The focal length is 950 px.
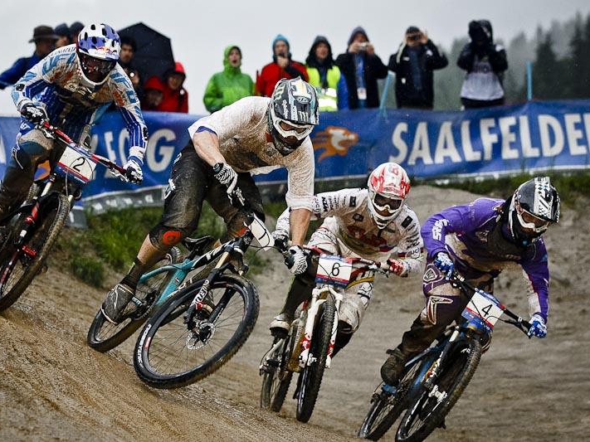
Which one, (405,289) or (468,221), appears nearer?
(468,221)

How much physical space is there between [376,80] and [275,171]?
2090mm

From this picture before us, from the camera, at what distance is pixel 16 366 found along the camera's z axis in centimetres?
630

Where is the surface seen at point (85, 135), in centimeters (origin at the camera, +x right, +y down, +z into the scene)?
(-182, -74, 821)

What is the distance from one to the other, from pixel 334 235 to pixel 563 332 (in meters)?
5.22

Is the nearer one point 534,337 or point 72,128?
point 72,128

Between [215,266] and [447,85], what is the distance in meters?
11.4

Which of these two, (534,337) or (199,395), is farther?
(534,337)

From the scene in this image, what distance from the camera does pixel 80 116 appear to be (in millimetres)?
8193

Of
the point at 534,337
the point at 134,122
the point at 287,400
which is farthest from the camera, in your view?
the point at 534,337

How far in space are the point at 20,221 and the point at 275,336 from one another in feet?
7.80

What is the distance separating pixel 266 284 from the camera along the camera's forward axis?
13.3 metres

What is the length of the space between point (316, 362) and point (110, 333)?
1.76m

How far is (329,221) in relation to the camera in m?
8.68

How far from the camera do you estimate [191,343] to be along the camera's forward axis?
6857mm

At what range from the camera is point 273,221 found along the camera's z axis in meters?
13.7

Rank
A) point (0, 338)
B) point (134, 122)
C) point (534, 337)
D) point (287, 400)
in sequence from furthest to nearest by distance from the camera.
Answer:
1. point (534, 337)
2. point (287, 400)
3. point (134, 122)
4. point (0, 338)

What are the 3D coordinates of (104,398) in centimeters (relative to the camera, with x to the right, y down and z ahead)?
(-127, 118, 630)

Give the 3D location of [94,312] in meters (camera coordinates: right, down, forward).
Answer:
(-2.19, 0.99, 10.29)

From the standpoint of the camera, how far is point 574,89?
79.8 ft

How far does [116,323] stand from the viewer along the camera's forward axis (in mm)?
7566

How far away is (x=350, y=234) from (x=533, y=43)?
56.8ft

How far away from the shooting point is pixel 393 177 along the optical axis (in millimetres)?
7727
